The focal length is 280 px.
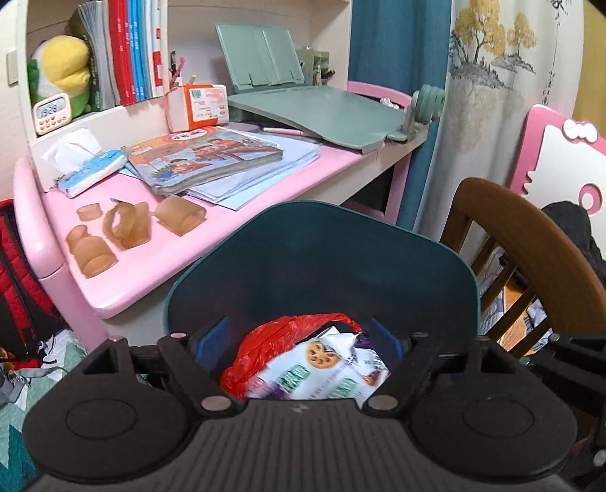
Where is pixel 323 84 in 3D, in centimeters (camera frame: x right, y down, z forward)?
(9.6, -67.6, 100.2)

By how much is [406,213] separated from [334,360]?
3.372ft

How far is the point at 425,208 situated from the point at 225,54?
3.210 feet

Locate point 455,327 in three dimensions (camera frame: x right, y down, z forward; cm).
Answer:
(14.2, 6.9, 22.5)

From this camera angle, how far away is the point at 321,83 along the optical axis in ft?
3.185

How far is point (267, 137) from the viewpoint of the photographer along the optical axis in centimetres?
44.5

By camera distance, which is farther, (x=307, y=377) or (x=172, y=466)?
(x=307, y=377)

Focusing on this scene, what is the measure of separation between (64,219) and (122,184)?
4.09 inches

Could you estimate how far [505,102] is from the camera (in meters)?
0.710

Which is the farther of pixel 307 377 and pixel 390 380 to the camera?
pixel 307 377

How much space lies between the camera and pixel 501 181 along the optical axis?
2.813 feet

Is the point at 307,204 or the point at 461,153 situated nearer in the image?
the point at 307,204

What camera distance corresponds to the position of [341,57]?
36.96 inches

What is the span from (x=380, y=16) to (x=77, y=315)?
1192 mm

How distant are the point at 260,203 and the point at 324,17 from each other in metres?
1.058

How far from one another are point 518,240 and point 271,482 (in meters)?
0.384

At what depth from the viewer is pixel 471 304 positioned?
0.208 m

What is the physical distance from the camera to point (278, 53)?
2.332 feet

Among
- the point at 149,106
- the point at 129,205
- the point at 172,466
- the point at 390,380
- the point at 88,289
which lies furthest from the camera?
the point at 149,106

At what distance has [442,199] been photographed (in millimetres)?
1025

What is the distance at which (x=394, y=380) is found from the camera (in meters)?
0.066

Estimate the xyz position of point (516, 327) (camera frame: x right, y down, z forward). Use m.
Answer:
(0.535, 0.190, 0.532)

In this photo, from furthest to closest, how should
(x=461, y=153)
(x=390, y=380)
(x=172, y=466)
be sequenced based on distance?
(x=461, y=153)
(x=390, y=380)
(x=172, y=466)
